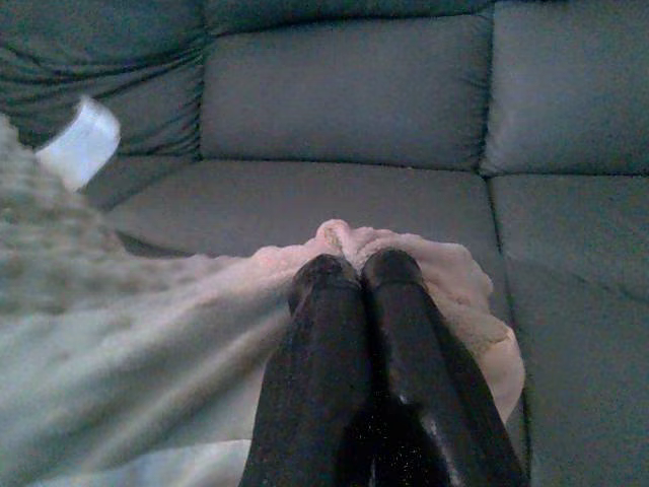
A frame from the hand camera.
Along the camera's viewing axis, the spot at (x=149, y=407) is 3.5 inches out.
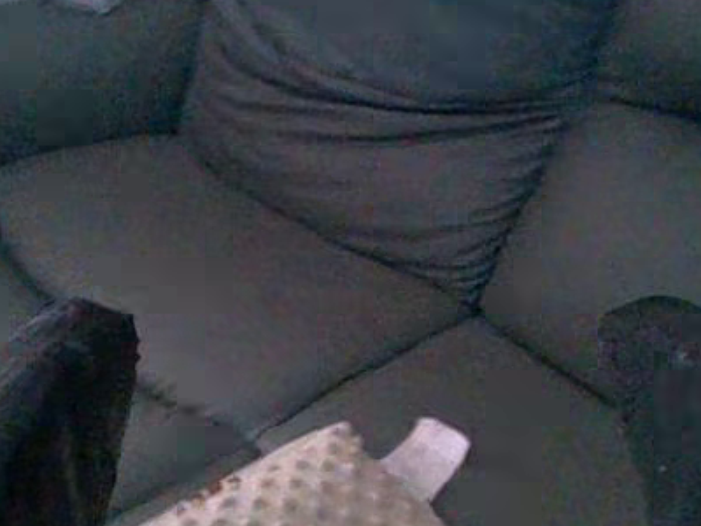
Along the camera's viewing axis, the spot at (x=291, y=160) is 33.2 inches out.
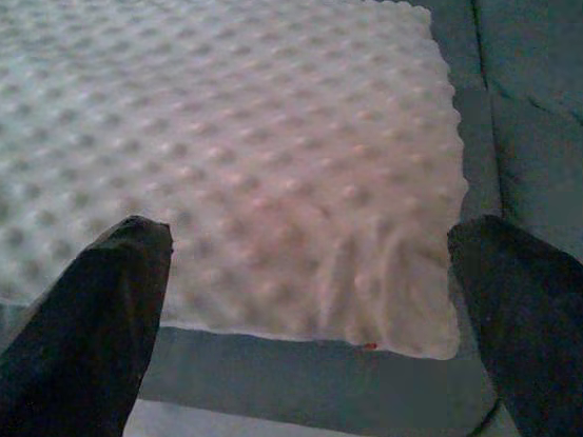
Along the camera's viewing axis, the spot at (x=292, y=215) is 8.0 inches out.
